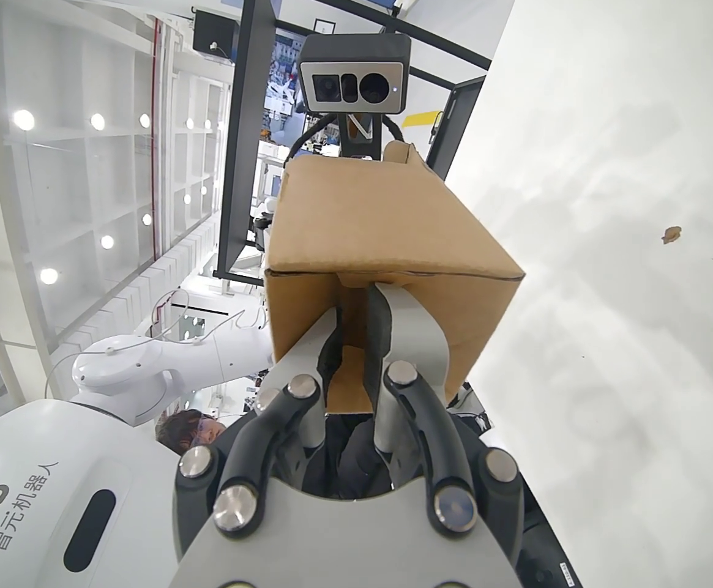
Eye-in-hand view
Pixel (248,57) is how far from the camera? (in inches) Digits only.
27.4
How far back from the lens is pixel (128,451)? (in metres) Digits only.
0.305
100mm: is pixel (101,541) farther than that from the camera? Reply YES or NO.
YES
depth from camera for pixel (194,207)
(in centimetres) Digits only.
515.3
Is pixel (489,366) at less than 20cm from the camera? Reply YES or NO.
NO
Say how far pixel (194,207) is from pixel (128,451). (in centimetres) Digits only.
575.1
